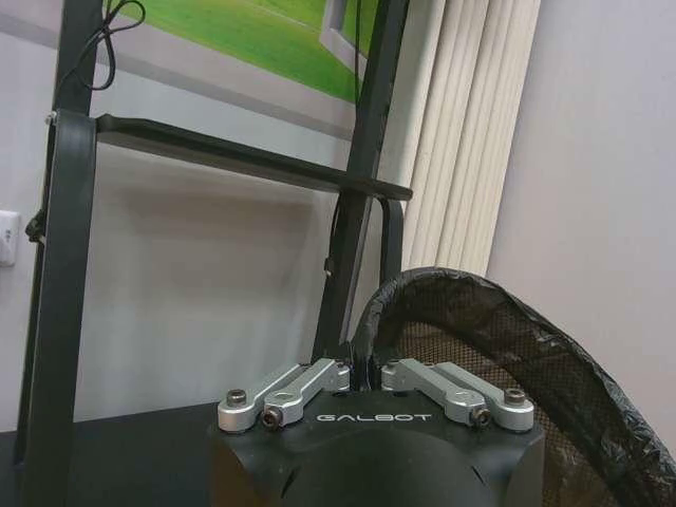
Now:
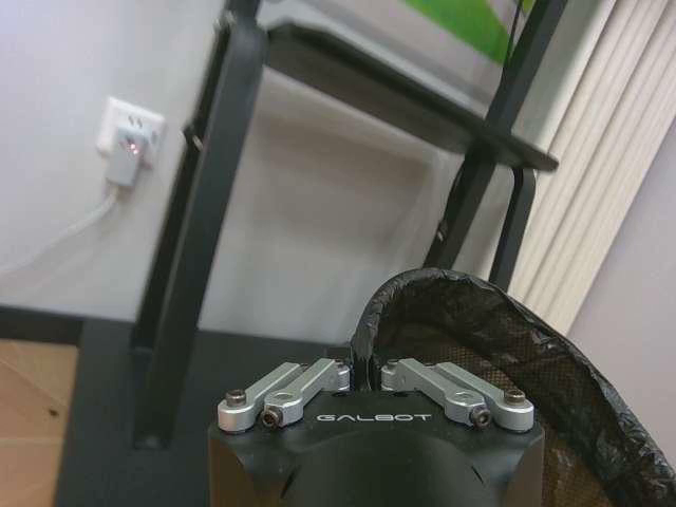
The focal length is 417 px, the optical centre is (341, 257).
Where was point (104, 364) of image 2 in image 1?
out of view
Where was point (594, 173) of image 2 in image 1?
[458, 188]
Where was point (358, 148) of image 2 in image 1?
[235, 203]
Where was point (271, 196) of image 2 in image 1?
[154, 267]
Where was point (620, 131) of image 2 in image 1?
[471, 148]
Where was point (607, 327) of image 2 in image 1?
hidden
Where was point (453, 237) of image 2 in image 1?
[343, 269]
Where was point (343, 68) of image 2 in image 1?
[179, 146]
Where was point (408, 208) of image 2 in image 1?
[298, 250]
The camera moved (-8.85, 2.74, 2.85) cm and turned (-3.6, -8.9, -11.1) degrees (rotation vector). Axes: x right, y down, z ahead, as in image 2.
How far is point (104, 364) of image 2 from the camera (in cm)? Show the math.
Same point in image 1: out of view, so can't triangulate
Estimated depth ≈ 58.4 cm
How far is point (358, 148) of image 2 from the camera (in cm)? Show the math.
Same point in image 1: (235, 203)
Lens distortion: small
Corrected for the turn = (235, 203) rotated by (3.6, 8.9, 11.1) degrees = (315, 165)
Shift in x = 315 - 358 = -43 px
Pixels from centre = 315 - 341 = -26 px
Depth = (focal length · move right - pixels from centre · move ahead) / shift = (417 · (-8.85) - (-26) · 2.85) / (-43) = (-3690.45 - (-74.1)) / (-43) = -3616.35 / (-43) = 84.1 cm
